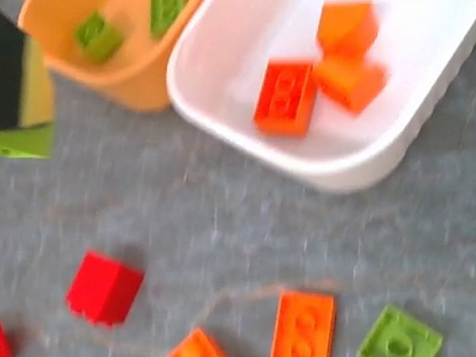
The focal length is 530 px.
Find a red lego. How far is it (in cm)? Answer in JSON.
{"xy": [104, 288], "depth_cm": 34.3}
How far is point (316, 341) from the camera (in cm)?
29.8
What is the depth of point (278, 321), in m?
0.307
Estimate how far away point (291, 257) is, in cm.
33.3
